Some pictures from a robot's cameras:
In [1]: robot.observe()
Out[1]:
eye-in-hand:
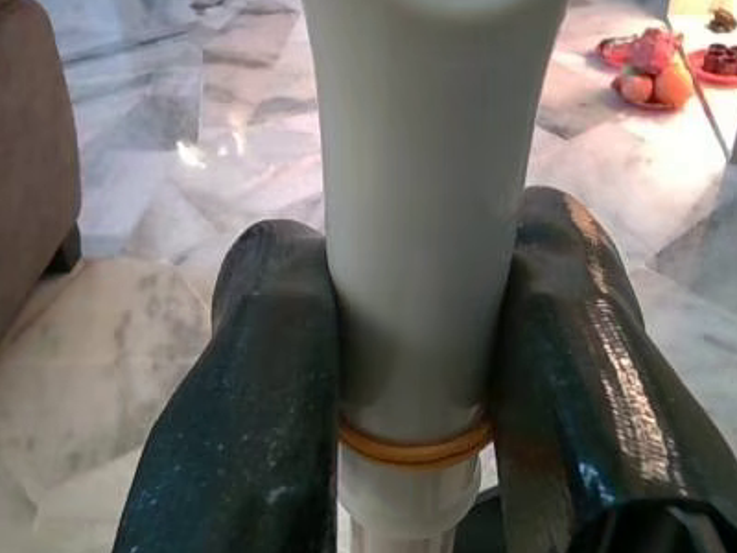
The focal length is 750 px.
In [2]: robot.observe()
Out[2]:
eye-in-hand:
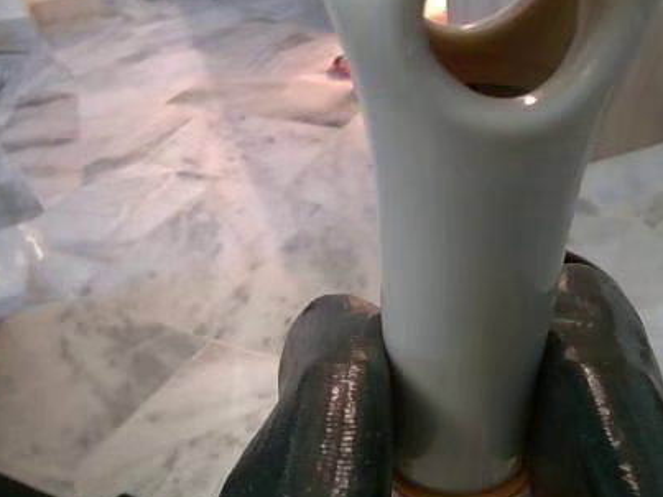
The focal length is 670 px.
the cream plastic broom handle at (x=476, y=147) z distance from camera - 5.9 cm
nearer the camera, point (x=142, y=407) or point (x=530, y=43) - Point (x=530, y=43)
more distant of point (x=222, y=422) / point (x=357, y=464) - Point (x=222, y=422)
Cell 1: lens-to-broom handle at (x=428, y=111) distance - 6.6 cm
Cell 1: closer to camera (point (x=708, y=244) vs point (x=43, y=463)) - Point (x=43, y=463)
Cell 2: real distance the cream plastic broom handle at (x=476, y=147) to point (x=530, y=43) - 1.4 cm
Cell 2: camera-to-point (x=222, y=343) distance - 121.0 cm
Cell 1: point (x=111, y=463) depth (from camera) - 96.6 cm
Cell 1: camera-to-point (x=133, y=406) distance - 103.5 cm
